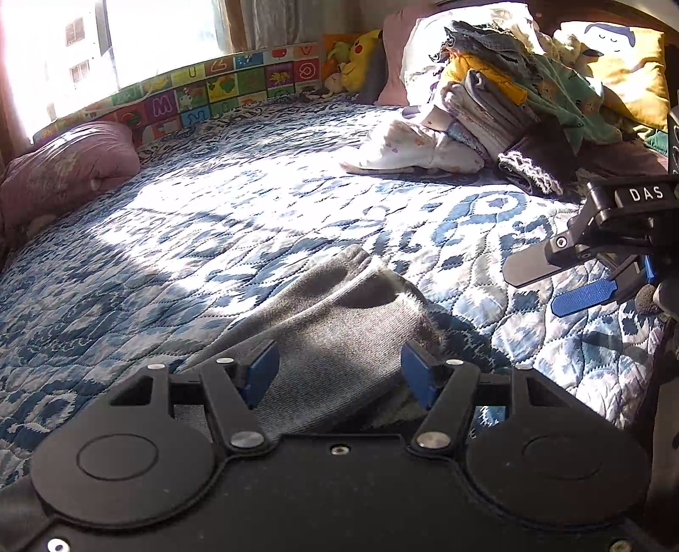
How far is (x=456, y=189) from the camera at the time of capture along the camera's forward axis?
0.470m

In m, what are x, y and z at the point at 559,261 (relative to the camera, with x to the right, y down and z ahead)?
(0.106, -0.006, 0.127)

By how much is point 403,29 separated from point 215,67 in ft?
3.204

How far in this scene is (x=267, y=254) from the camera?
1.244 feet

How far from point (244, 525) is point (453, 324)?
0.787 feet

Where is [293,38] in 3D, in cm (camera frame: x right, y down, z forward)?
(-26.8, -133.6, 142.4)

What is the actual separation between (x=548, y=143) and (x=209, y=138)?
1.395 meters

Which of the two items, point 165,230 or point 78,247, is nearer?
point 165,230

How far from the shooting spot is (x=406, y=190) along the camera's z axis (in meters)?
0.484

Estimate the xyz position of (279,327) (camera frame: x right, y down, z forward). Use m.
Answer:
(-0.046, 0.040, 0.230)

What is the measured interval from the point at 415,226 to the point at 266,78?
163.0cm

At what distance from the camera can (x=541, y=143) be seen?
1.431 feet

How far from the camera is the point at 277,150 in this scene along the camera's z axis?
836 millimetres

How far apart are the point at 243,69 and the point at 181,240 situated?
58.06 inches

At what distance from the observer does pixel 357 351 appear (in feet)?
0.701

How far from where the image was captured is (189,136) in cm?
138.7

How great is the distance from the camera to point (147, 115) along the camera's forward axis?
1289 millimetres

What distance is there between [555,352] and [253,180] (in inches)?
24.20

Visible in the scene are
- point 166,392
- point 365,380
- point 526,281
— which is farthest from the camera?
point 365,380

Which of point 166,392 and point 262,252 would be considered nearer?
point 166,392

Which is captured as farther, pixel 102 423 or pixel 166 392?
pixel 166 392

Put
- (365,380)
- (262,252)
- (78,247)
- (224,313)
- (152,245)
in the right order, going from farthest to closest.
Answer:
(78,247), (152,245), (262,252), (224,313), (365,380)

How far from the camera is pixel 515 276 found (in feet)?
0.483
